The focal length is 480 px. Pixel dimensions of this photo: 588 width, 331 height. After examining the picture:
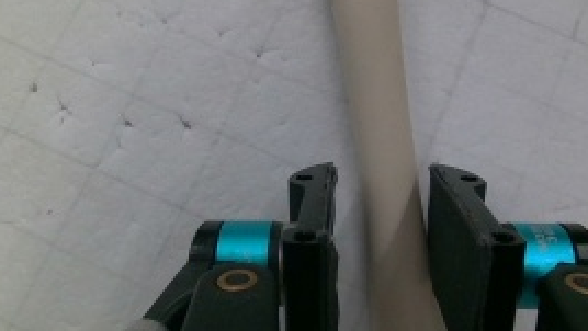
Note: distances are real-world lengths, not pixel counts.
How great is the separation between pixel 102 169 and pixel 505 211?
97 mm

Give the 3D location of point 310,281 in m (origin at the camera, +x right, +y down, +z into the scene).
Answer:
(0.003, 0.017, 0.071)

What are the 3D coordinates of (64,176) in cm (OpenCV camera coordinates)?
(-5.4, 0.3, 11.9)

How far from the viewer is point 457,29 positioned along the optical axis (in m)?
0.119

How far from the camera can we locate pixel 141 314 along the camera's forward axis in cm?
11.1

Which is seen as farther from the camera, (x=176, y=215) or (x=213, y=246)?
(x=176, y=215)

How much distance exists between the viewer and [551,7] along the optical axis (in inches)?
4.67

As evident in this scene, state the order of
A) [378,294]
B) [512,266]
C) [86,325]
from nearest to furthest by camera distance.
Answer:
[512,266]
[378,294]
[86,325]

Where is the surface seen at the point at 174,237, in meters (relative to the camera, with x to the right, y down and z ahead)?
(-0.028, 0.017, 0.114)

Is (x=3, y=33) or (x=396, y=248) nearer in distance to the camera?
(x=396, y=248)

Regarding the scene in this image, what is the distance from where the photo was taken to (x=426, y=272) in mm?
91

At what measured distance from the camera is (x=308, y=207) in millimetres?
79

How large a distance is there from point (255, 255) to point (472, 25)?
0.277 feet

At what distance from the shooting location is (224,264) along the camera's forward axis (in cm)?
7.3

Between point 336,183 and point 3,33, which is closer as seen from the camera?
point 336,183

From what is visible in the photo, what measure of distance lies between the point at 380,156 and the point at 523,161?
4.1 centimetres

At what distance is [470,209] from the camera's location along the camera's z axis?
7.6 centimetres

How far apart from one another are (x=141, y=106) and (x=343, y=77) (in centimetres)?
5.0

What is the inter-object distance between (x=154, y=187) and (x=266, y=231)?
0.049m

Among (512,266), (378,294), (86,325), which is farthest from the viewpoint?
(86,325)

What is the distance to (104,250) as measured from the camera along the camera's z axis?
0.114m

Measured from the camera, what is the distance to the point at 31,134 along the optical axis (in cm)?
12.1
